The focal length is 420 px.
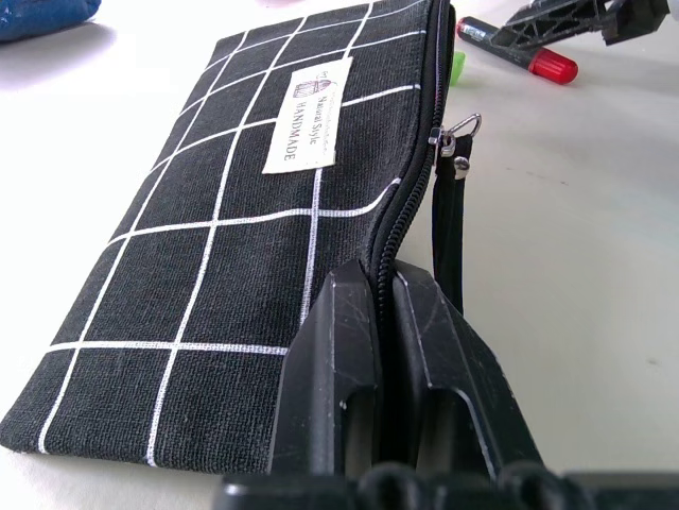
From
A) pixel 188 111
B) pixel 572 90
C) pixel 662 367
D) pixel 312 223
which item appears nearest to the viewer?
pixel 312 223

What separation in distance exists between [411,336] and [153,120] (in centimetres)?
23.6

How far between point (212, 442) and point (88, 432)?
3.8cm

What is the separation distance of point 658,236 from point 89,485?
0.245m

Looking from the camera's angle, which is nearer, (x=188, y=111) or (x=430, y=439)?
(x=430, y=439)

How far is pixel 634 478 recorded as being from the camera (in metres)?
0.044

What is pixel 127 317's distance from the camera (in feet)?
0.408

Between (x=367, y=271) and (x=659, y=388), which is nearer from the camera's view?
(x=367, y=271)

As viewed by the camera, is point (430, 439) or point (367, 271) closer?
point (430, 439)

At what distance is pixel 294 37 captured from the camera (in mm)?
198

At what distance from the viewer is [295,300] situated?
4.16 inches

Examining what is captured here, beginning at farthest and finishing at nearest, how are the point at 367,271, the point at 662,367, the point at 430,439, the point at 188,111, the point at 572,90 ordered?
the point at 572,90
the point at 188,111
the point at 662,367
the point at 367,271
the point at 430,439

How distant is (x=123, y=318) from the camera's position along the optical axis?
0.410ft

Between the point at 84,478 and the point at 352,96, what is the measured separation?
0.457ft

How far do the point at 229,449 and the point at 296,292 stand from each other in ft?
0.128

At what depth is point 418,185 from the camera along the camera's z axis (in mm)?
105

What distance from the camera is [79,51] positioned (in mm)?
316

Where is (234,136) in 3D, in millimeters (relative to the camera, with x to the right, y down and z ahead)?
(-40, -45, 159)

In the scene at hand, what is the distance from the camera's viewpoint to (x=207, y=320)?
11.2 cm

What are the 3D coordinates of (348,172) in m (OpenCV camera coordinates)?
(0.003, -0.024, 0.123)

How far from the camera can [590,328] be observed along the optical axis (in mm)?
159

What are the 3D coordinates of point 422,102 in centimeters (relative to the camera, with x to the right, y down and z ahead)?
(2.5, -4.6, 12.7)

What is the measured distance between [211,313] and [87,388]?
0.138 feet
